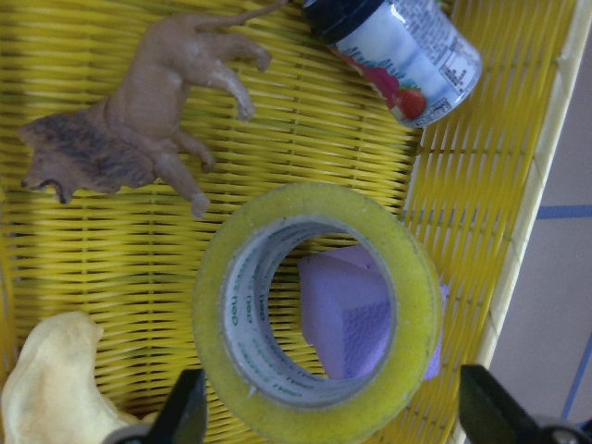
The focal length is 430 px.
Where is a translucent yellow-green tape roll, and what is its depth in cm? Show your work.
Position in the image: (289, 404)
Edges: (193, 313), (439, 313)
Span in the image = 439 - 193 = 246 px
True span ≈ 10.8 cm
Depth = focal length * true span / span in the image = 430 * 10.8 / 246 = 18.9 cm
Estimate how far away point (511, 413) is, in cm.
11.4
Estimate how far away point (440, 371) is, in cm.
26.2
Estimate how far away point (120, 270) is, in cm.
22.2
